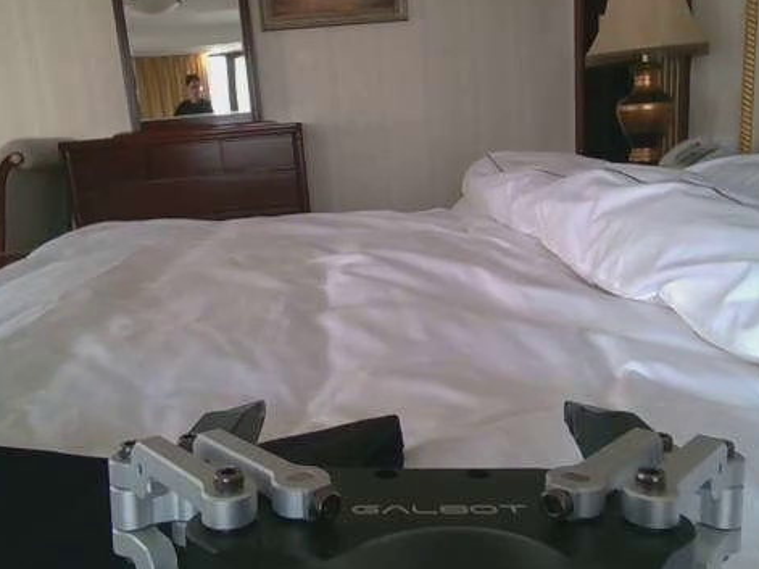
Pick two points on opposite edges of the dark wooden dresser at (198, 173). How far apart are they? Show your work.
Real span ~ 114.0 cm
Opposite edges: (69, 183), (304, 166)
Span in the image = sqrt((304 - 69)**2 + (183 - 166)**2) = 236 px
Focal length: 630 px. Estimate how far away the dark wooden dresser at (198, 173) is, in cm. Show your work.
Distance = focal length * real span / span in the image = 630 * 114.0 / 236 = 304.3 cm
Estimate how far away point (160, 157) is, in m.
3.065
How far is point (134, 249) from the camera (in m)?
1.265
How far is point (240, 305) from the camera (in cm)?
82.3
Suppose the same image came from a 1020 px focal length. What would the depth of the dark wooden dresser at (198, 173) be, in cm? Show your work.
Distance = focal length * real span / span in the image = 1020 * 114.0 / 236 = 492.7 cm
